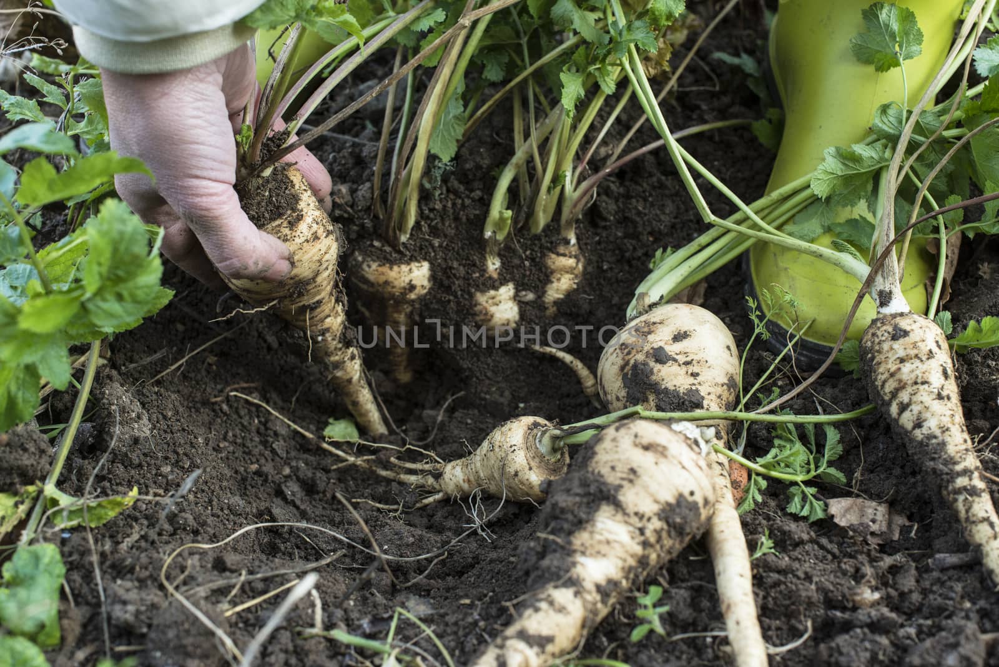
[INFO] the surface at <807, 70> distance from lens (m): 0.66
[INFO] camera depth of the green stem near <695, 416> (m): 0.52
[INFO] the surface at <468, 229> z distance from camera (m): 0.68
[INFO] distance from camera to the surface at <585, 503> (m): 0.48
